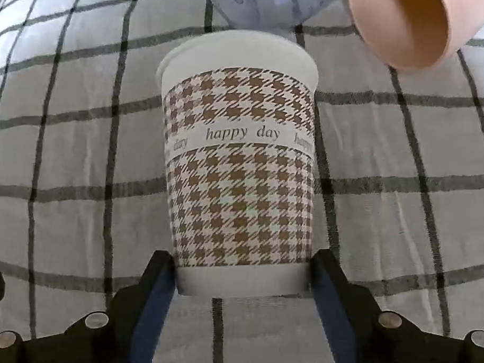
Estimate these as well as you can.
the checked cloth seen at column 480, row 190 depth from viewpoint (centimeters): 15.2
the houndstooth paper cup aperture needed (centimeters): 5.2
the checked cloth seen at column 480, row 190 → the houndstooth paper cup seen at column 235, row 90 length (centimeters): 15.2
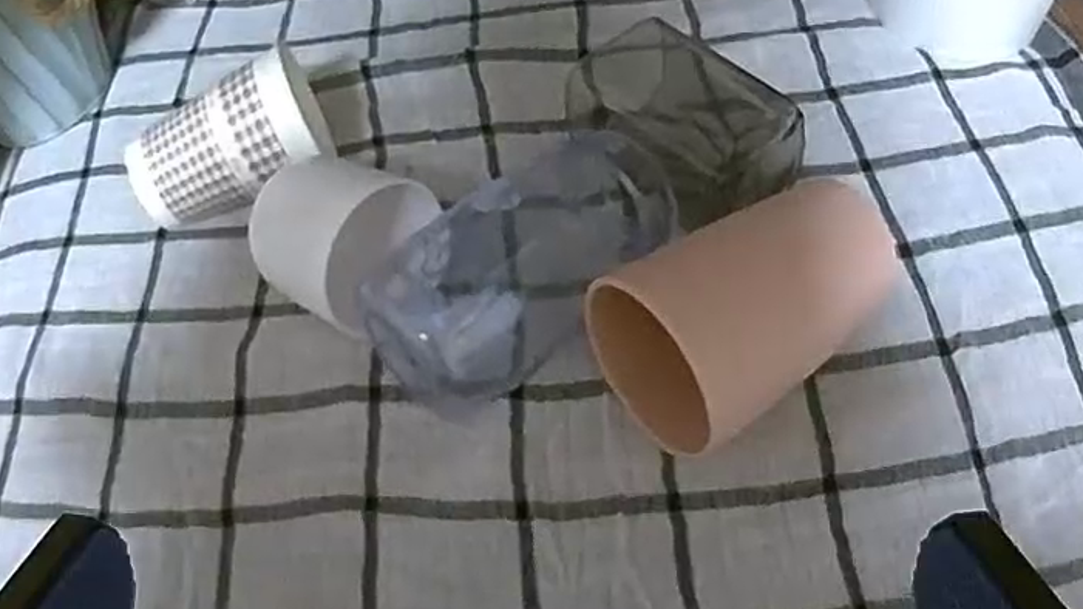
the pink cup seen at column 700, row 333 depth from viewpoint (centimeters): 30.3
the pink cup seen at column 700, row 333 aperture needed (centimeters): 6.4
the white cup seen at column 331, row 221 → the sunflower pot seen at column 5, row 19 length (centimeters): 26.1
